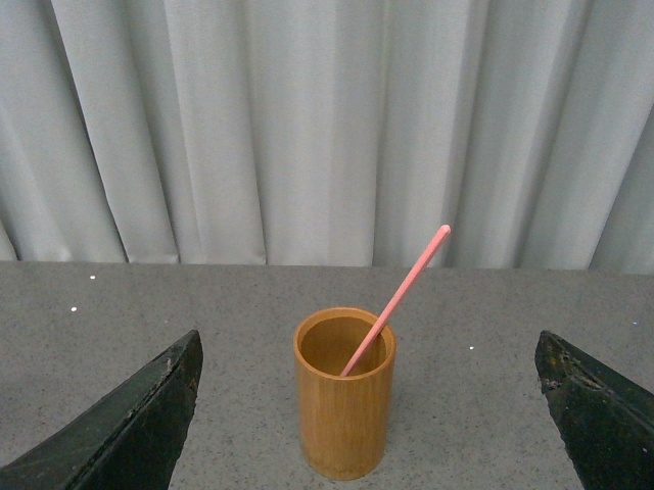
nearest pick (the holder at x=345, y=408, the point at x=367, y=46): The holder at x=345, y=408
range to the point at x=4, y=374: 45.4 cm
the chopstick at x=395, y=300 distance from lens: 31.7 cm
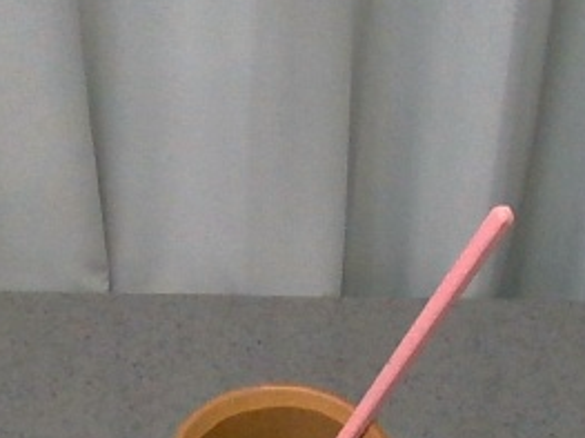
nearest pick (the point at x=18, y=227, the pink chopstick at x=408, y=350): The pink chopstick at x=408, y=350
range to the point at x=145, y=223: 63.6 cm
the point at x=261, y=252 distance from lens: 62.5 cm
